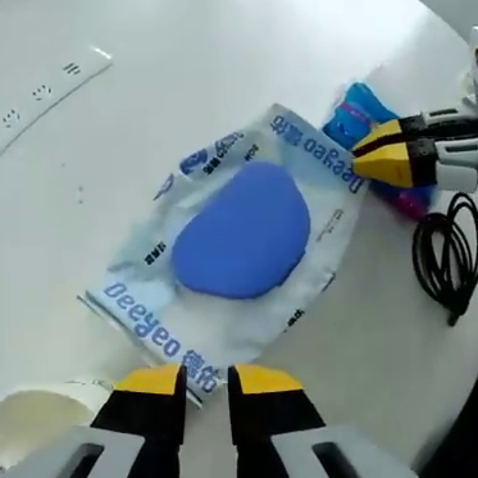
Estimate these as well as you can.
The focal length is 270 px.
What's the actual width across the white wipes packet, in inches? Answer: 5
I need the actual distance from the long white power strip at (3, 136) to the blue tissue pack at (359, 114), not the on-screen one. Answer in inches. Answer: 14
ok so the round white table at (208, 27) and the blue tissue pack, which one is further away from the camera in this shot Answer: round white table
